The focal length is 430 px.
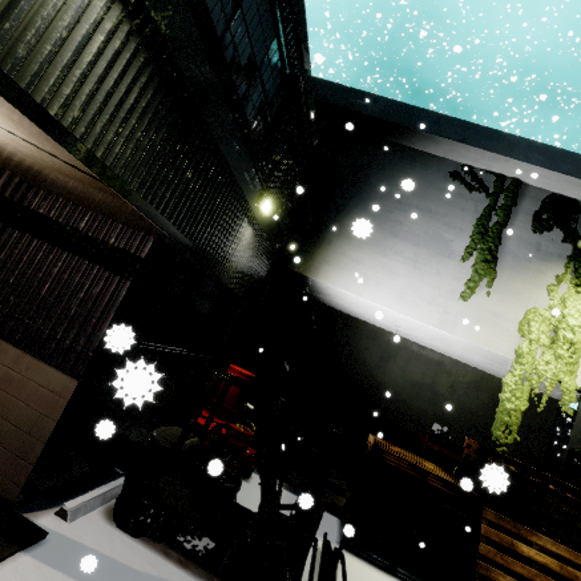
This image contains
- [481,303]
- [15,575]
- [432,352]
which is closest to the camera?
[15,575]

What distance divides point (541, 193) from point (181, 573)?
491 inches

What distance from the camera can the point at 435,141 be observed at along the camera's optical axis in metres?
12.0

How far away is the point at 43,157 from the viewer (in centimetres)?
337

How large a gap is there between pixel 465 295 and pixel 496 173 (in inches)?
151

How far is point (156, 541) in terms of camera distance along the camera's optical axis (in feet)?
19.1

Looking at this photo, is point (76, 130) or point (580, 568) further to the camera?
point (580, 568)

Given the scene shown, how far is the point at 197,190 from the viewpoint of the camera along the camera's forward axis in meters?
5.82

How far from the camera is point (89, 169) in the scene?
3070 millimetres

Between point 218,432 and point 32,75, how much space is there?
16.4 ft

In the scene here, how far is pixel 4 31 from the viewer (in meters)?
2.54

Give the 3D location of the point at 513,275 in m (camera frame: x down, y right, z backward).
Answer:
(-0.48, 6.13, -11.78)

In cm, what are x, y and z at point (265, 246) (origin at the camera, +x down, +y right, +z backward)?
(-111, -61, -1014)

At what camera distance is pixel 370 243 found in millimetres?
12389

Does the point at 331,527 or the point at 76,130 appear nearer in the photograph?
the point at 76,130

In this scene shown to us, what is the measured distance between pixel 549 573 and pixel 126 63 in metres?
10.4

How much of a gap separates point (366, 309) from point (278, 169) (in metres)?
6.27

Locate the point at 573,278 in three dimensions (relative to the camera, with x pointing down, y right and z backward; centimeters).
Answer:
(-40, 759, -1154)

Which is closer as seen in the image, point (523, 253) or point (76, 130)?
point (76, 130)

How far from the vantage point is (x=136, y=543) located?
5.58 metres

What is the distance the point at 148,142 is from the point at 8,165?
1.77 m

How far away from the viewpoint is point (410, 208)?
12.5m

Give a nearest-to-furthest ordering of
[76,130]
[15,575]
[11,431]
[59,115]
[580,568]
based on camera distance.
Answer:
[59,115] → [76,130] → [15,575] → [11,431] → [580,568]
